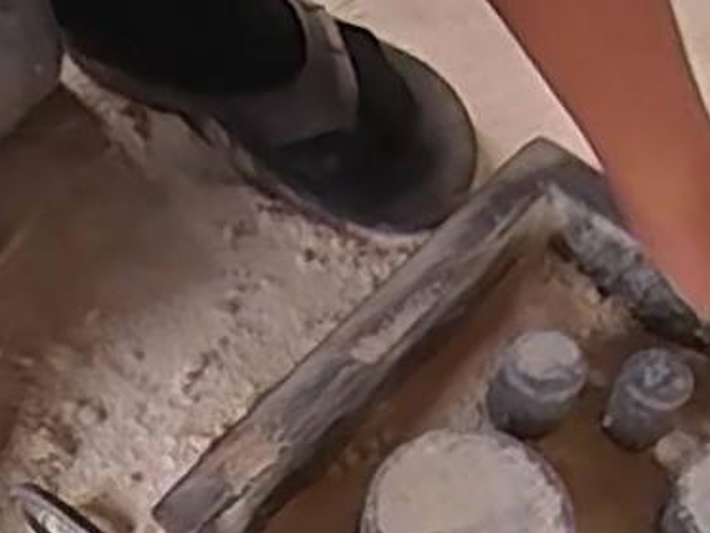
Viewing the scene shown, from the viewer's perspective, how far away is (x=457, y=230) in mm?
519

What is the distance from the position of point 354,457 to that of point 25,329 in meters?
0.207

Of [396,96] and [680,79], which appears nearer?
[680,79]

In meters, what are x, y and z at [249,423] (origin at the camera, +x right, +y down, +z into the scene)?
(-0.039, 0.058, 0.454)

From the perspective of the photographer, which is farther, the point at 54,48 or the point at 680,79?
the point at 54,48

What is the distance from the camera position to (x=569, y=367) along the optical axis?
48.4cm

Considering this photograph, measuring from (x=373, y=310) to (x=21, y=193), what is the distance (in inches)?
10.45

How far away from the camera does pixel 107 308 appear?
63.3cm

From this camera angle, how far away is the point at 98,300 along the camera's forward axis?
63.5 cm

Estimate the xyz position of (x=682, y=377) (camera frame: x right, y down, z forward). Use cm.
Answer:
(12.2, 4.2, 47.7)

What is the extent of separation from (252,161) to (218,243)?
55 mm

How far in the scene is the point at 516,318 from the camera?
1.762 feet

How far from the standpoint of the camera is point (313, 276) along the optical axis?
2.141ft

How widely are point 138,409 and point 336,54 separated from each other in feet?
0.705

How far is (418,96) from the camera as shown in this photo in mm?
692

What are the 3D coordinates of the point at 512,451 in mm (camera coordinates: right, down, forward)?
(58, 69, 460)

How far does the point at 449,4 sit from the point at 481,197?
0.264 metres

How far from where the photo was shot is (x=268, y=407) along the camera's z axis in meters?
0.460

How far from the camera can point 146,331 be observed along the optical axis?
627mm

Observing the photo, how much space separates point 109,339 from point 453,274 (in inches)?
8.12
